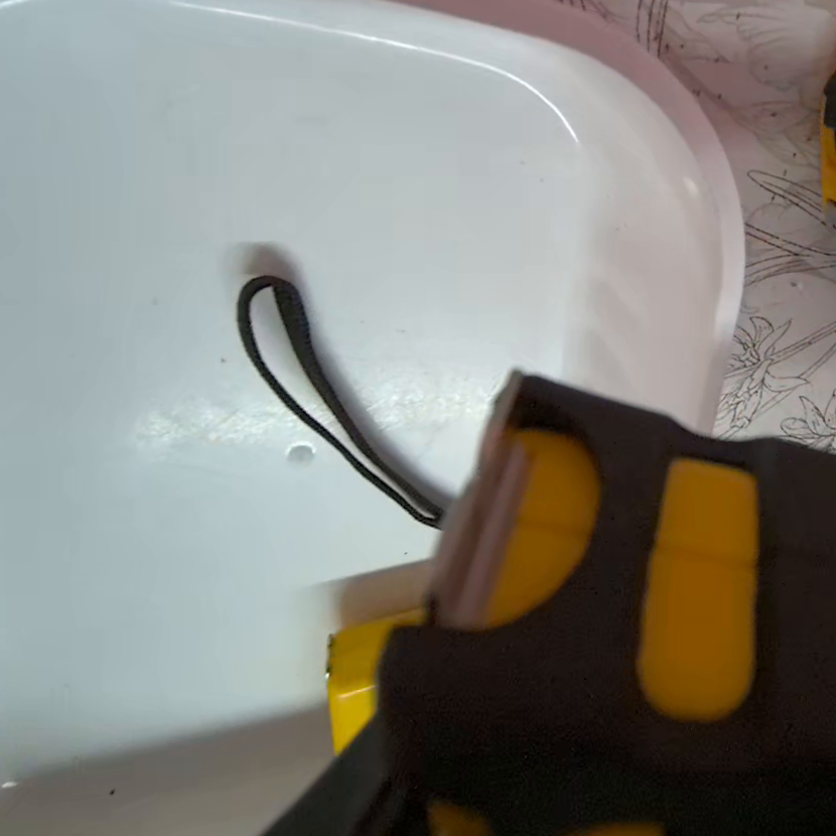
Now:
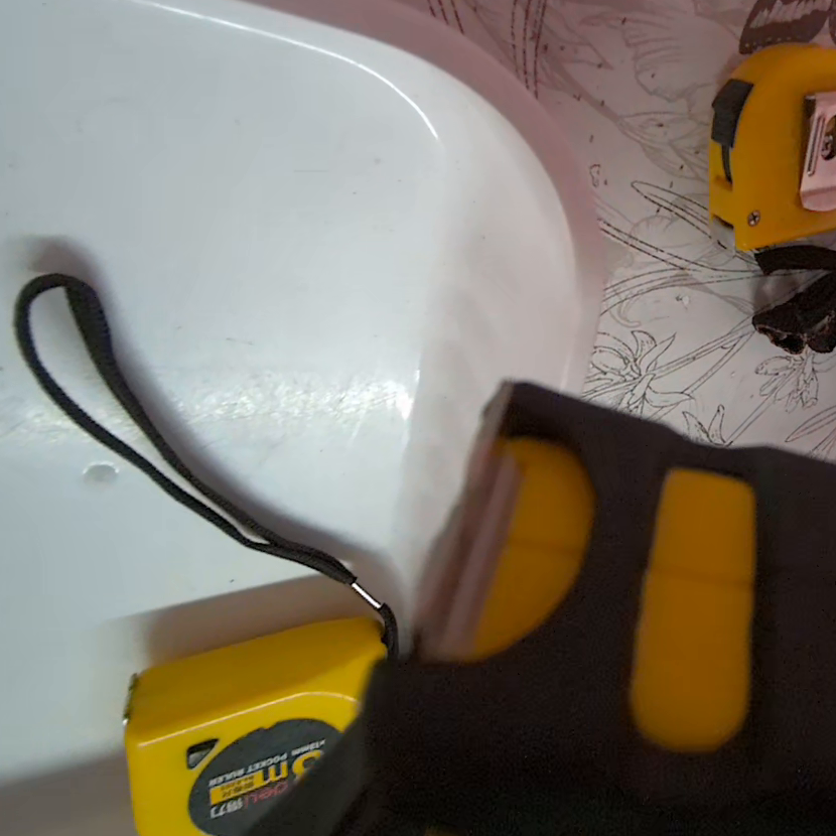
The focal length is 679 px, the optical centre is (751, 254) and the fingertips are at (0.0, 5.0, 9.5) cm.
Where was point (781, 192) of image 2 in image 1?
out of view
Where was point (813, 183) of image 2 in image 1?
out of view
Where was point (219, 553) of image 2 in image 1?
[397, 527]
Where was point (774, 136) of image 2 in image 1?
out of view
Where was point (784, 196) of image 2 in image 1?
out of view
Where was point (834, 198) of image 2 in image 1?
out of view
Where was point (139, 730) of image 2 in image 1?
[339, 684]
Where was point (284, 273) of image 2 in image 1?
[447, 269]
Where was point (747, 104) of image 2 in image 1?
out of view
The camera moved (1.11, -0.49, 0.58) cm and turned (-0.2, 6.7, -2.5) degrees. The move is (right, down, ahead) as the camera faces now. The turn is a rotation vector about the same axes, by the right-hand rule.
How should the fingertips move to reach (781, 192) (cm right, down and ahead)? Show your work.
In image 1: out of view, so can't triangulate
Depth by eye ≈ 19.9 cm
Right of the camera = (x - centre x) × depth / focal length = (781 - 751) × 19.9 / 679 = 0.9 cm
Down from the camera = (y - centre y) × depth / focal length = (192 - 254) × 19.9 / 679 = -1.8 cm
From the fingertips = (right, down, depth) - fingertips = (0.9, -1.8, 19.9) - (0.0, 5.0, 9.5) = (0.9, -6.8, 10.4) cm
Would closing now pinch that exact spot? no
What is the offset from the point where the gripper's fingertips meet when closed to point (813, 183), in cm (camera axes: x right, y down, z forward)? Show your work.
In image 1: out of view, so can't triangulate
Depth by eye ≈ 20.3 cm
Right of the camera = (x - centre x) × depth / focal length = (813 - 751) × 20.3 / 679 = 1.9 cm
Down from the camera = (y - centre y) × depth / focal length = (183 - 254) × 20.3 / 679 = -2.1 cm
From the fingertips = (right, down, depth) - fingertips = (1.9, -2.1, 20.3) - (0.0, 5.0, 9.5) = (1.9, -7.1, 10.8) cm
Would closing now pinch that exact spot? no
